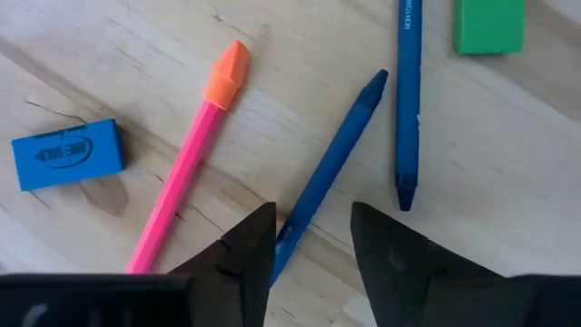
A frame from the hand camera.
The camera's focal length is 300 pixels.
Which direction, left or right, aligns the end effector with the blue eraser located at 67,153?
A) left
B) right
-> A)
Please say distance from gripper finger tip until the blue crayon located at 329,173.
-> 0.9 inches.
